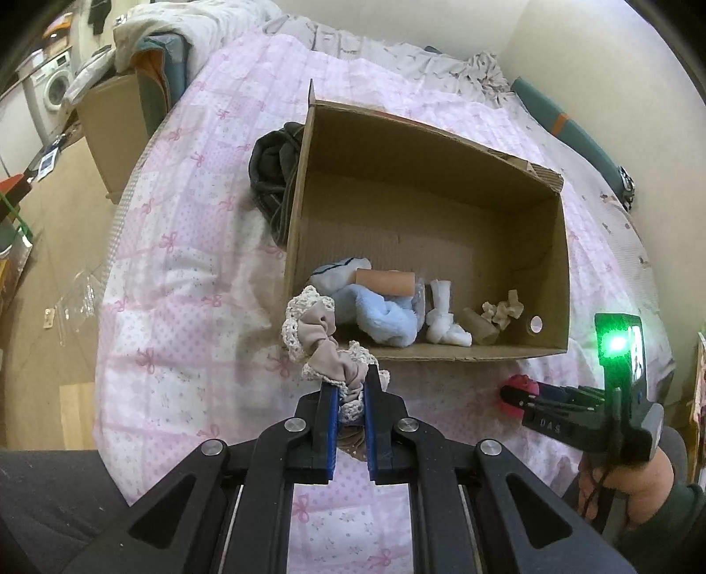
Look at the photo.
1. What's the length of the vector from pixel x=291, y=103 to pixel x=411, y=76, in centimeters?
Best guess: 59.0cm.
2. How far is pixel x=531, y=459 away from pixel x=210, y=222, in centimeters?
Straight line: 46.7cm.
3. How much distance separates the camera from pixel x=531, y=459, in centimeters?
Its depth is about 23.0cm.
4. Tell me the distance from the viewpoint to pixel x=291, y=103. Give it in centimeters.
Looks like 43.3cm.
